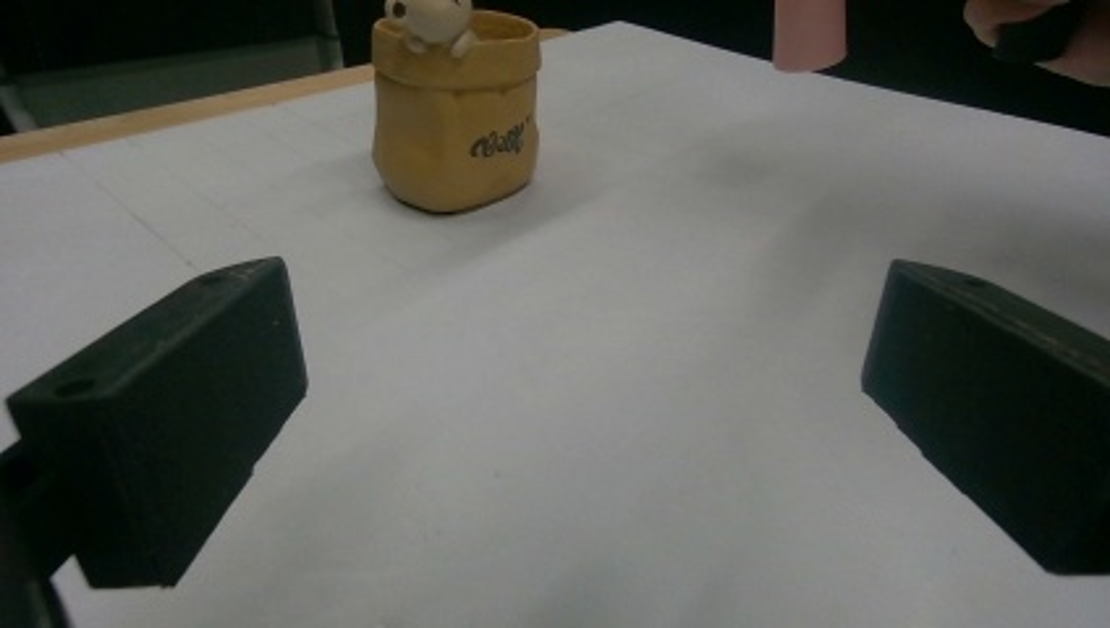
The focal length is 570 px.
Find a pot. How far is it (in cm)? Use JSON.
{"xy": [454, 111], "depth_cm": 24.9}
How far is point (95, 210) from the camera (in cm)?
26.1
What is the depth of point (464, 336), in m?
0.211
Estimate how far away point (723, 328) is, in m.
0.224
